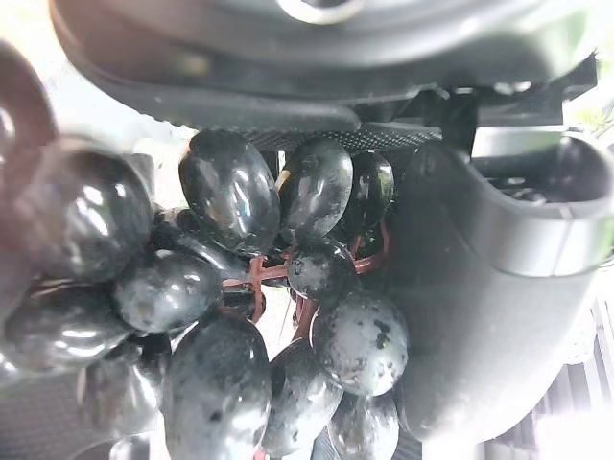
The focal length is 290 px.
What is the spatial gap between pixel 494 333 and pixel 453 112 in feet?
0.15

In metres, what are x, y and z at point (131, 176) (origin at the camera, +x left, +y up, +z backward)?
(0.043, 0.014, -0.065)

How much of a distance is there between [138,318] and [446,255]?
68mm

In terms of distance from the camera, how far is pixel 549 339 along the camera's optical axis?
0.199ft

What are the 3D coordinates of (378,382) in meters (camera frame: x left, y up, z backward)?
(-0.012, -0.033, -0.066)

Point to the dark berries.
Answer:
(240, 316)

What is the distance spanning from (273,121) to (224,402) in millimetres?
60

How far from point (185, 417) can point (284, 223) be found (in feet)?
0.16

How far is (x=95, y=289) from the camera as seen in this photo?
6.6 cm

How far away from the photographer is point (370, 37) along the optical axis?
0.143ft

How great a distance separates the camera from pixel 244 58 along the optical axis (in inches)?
1.88

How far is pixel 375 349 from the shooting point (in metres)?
0.07

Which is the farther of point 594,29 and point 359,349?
point 359,349

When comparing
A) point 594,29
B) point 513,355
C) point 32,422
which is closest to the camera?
point 594,29

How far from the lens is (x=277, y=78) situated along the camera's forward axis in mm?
51

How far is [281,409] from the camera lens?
6.9 cm

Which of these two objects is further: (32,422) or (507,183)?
(32,422)

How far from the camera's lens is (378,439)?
77 mm
